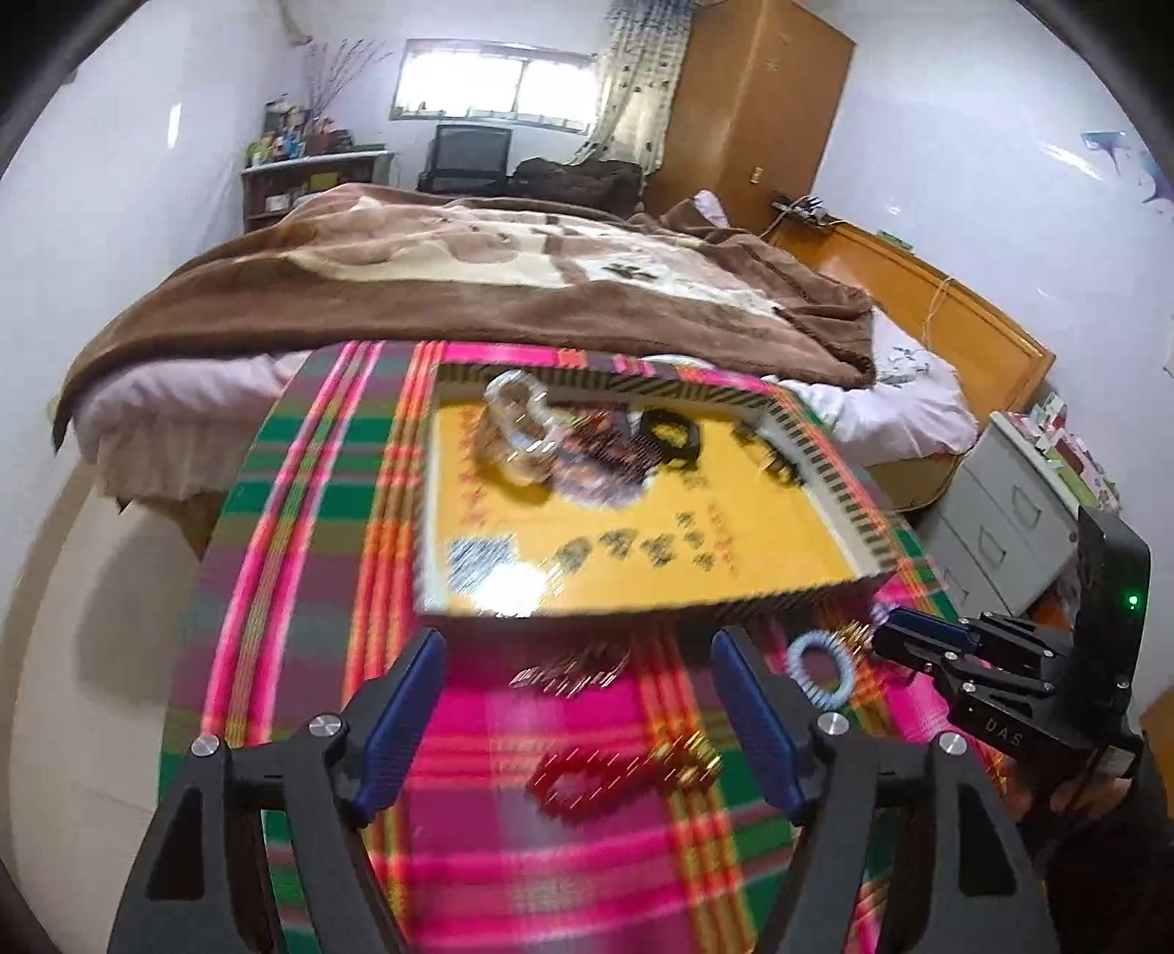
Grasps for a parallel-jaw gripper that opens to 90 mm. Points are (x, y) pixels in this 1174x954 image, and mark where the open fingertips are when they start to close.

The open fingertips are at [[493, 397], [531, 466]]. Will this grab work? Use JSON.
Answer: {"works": false, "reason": "finger_hits_object"}

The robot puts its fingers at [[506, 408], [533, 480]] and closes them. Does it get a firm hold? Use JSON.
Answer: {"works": false, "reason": "finger_hits_object"}

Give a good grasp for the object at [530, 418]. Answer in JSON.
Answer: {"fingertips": [[467, 423], [574, 460]]}

